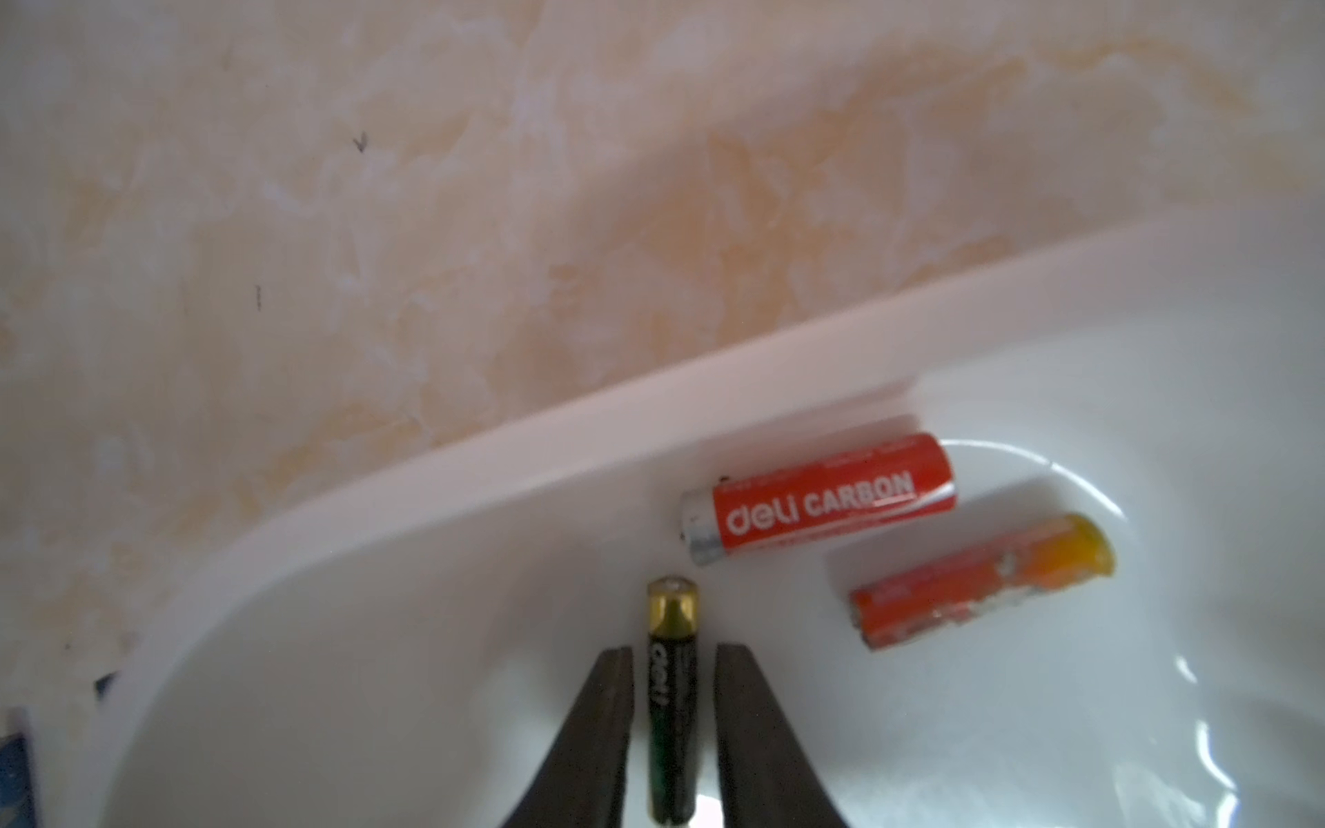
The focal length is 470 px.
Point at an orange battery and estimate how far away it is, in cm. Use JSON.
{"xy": [1051, 556], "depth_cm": 8.1}
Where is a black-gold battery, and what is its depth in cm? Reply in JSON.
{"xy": [673, 593], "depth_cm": 9.3}
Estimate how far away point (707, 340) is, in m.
0.104
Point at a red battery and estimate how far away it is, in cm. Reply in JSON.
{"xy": [871, 487], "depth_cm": 8.3}
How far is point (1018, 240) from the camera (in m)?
0.093
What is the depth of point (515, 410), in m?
0.112
